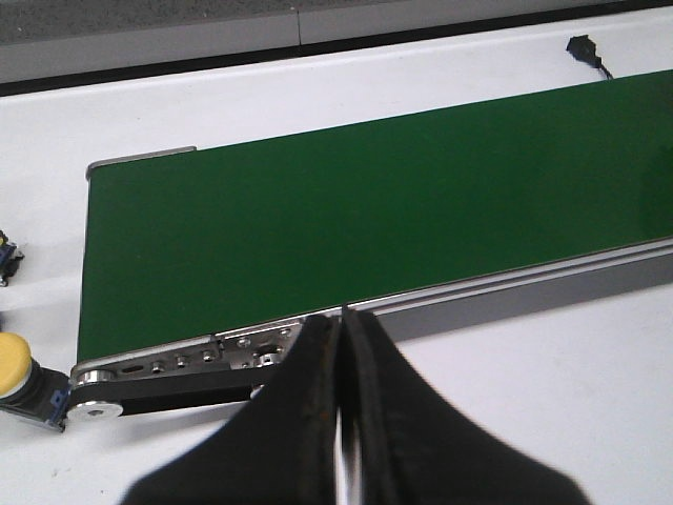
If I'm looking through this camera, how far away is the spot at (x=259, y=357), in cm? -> approximately 32.2 cm
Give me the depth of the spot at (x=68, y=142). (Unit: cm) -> approximately 48.3 cm
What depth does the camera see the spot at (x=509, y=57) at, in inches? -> approximately 21.6 in
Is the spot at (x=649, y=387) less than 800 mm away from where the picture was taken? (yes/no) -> yes
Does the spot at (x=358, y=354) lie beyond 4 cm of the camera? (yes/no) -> yes
